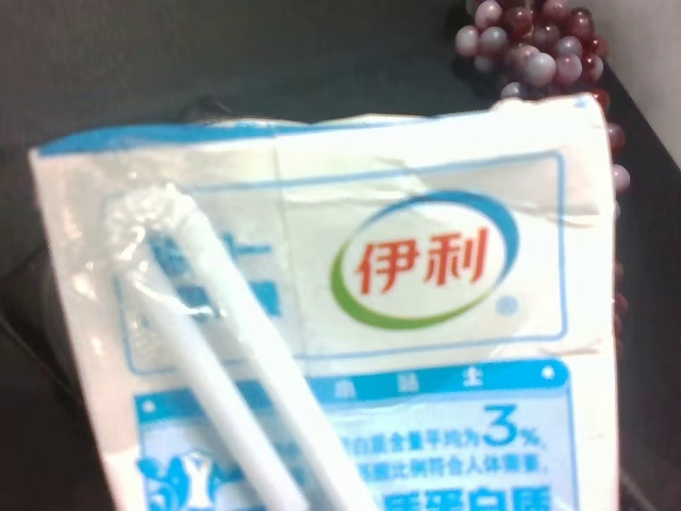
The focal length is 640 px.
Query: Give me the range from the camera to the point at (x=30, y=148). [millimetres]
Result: 322 millimetres.
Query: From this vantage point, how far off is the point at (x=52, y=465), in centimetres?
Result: 27.9 centimetres.
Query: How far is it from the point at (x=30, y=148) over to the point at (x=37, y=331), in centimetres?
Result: 9.3 centimetres.
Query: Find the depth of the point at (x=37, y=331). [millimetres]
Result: 296 millimetres.
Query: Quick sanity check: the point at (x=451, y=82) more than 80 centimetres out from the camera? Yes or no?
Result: No.
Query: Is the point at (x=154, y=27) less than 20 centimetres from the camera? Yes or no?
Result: No.
